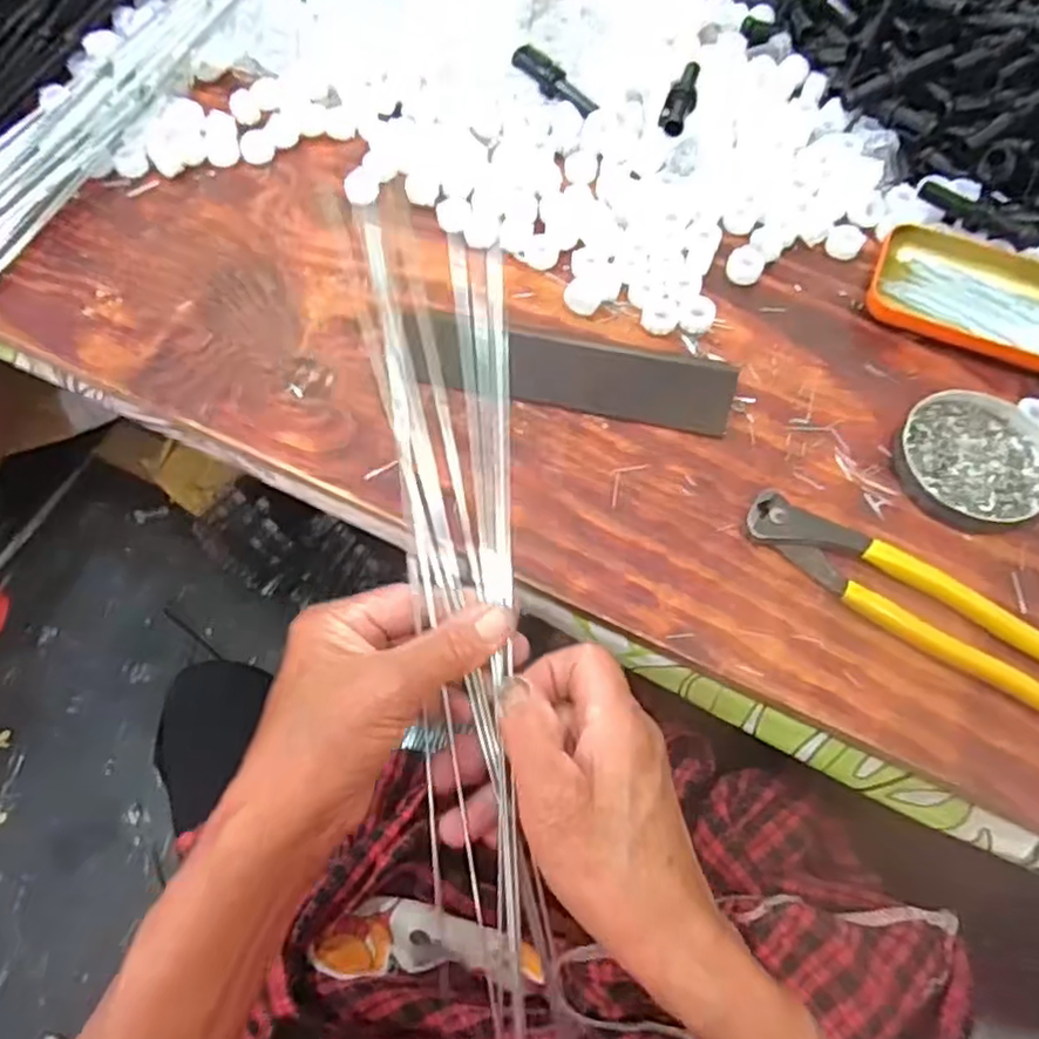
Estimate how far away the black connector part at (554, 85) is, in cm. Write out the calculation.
Endpoints: (517, 48), (588, 115)
Real size ≈ 6.8 cm
Size in the image = sqrt((588 - 517)^2 + (115 - 48)^2) = 98 px
Focal length ≈ 760 px
Depth = focal length * real size / size in the image = 760 * 6.8 / 98 = 52.7 cm
